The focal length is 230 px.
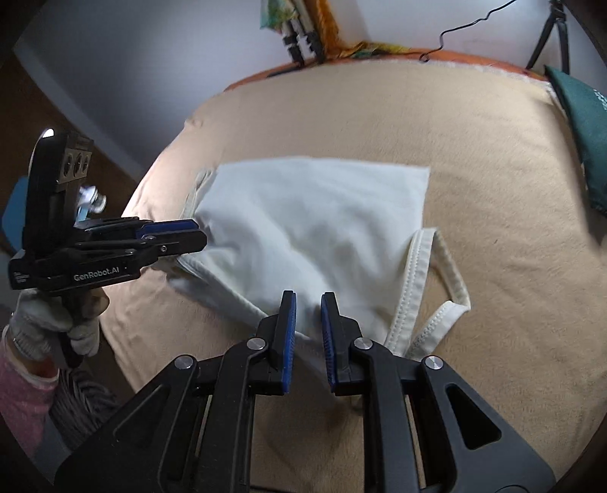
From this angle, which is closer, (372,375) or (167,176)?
(372,375)

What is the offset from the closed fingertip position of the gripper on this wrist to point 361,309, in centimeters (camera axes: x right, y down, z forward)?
(3.0, 0.2, -0.7)

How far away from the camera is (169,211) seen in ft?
0.89

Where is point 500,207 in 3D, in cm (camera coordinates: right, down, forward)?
(14.3, -2.3, 12.6)

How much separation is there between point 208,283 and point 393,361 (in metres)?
0.14

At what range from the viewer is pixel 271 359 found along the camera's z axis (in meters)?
0.07

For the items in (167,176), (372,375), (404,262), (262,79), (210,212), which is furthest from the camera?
(262,79)

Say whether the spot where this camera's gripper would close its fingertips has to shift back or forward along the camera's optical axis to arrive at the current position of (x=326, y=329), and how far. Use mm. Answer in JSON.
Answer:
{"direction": "back", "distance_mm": 39}

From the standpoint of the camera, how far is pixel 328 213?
0.16 metres

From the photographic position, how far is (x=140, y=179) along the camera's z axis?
1385 millimetres

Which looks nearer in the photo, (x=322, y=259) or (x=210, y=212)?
(x=322, y=259)

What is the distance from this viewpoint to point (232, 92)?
417 millimetres

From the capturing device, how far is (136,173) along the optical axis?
1.35 metres

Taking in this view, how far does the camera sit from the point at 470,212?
0.439 ft

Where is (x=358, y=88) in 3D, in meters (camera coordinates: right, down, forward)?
(0.069, -0.198, 0.255)

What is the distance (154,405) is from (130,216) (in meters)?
0.40

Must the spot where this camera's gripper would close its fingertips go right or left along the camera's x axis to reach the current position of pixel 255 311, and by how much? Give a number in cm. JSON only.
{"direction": "left", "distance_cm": 3.1}

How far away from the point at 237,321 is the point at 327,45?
0.47 m

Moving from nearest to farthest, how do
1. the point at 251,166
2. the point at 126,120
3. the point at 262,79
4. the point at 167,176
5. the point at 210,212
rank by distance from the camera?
the point at 210,212 < the point at 251,166 < the point at 167,176 < the point at 262,79 < the point at 126,120

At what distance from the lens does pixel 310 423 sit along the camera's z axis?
10.6cm

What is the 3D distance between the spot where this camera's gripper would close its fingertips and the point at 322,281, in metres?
0.02

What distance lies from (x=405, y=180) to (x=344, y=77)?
22.9 cm

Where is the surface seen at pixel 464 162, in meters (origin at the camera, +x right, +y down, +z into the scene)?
(0.131, -0.063, 0.153)

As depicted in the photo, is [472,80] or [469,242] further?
[472,80]

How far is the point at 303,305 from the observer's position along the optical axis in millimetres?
127

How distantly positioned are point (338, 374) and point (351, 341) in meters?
0.01

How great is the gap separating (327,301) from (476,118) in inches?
9.14
